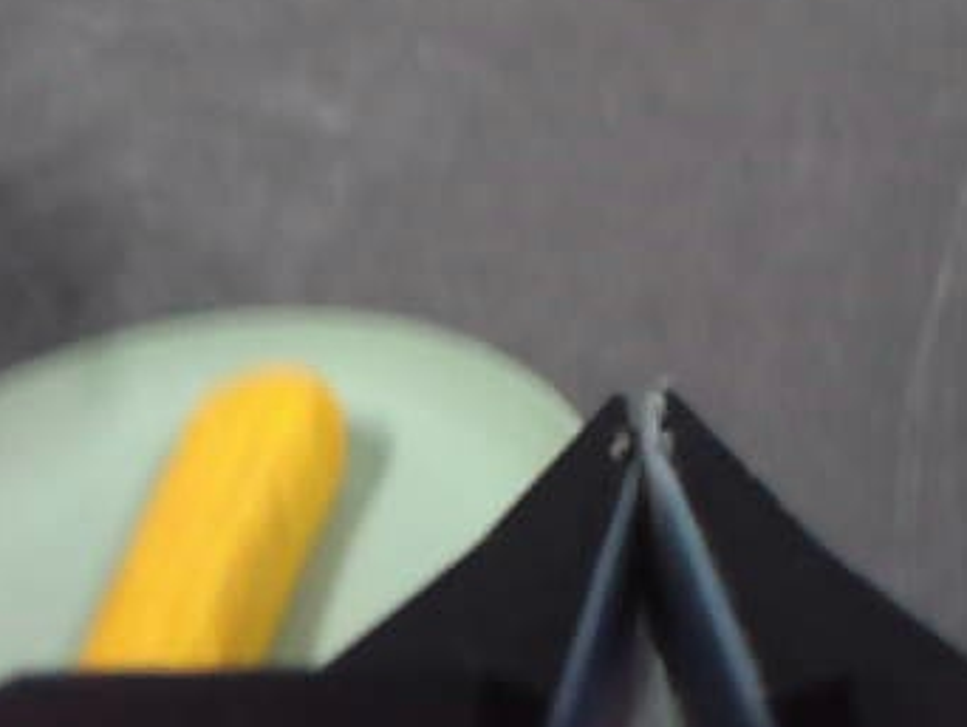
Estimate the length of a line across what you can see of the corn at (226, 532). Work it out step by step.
Physical size ≈ 4.1 cm
Opposite edges: (149, 497), (303, 568)
Size in the image = √((303 − 149)² + (568 − 497)²) = 170 px
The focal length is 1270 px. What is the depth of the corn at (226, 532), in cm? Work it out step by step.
Depth = focal length × physical size / size in the image = 1270 × 4.1 / 170 = 30.6 cm
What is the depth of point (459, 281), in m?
0.463
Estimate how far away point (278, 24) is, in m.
0.673
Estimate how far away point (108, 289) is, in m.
0.451
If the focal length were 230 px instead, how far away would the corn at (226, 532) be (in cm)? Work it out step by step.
Depth = focal length × physical size / size in the image = 230 × 4.1 / 170 = 5.5 cm
